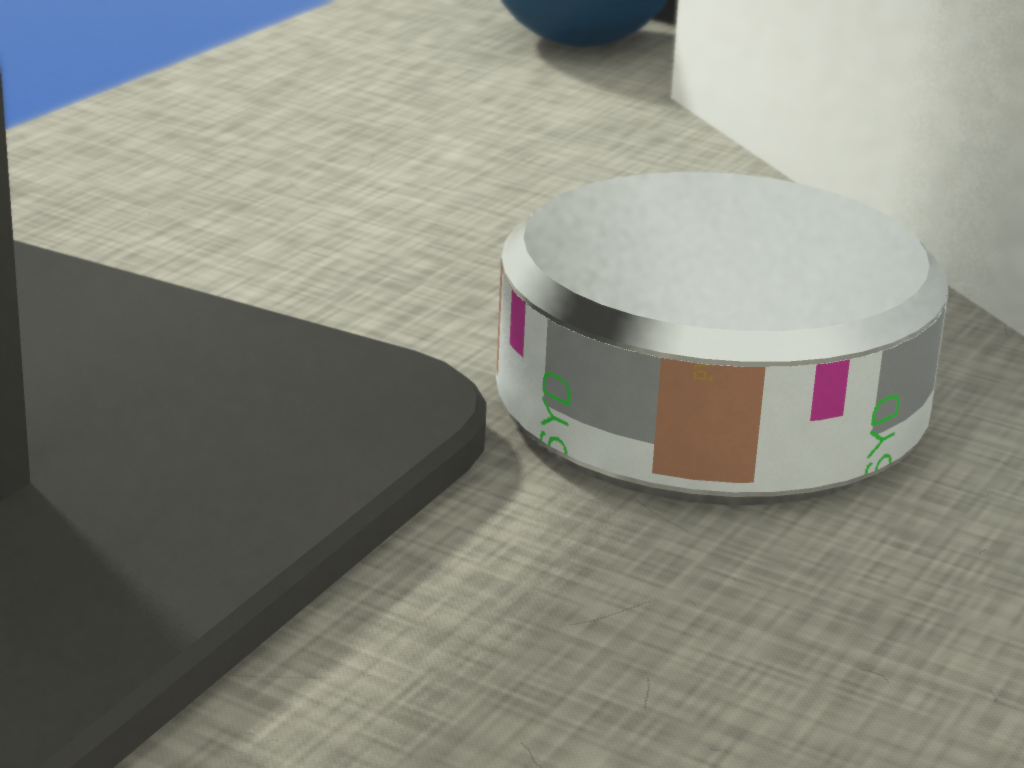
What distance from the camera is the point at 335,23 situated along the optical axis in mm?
640

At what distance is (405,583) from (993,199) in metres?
0.17

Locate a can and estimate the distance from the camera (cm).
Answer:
(719,336), 37.4 cm

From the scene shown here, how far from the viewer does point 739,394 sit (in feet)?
1.23

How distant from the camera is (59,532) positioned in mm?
353

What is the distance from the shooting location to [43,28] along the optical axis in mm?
3459

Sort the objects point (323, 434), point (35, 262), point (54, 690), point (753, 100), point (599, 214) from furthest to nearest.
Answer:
point (753, 100)
point (35, 262)
point (599, 214)
point (323, 434)
point (54, 690)

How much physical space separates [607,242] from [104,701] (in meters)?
0.14

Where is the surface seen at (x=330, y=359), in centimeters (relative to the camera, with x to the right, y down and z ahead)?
(-3.5, -0.5, 41.5)

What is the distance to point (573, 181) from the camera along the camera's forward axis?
0.53 meters

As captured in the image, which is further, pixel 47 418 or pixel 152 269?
pixel 152 269

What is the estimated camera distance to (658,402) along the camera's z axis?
37.9 centimetres

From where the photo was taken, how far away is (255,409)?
39.5 cm

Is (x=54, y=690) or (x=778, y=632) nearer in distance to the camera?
(x=54, y=690)

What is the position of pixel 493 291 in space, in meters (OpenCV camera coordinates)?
(-0.004, -0.020, 0.471)

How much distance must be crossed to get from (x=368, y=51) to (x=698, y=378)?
27.1 cm

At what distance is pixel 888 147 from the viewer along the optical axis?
0.50m

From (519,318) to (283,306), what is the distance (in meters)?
0.08
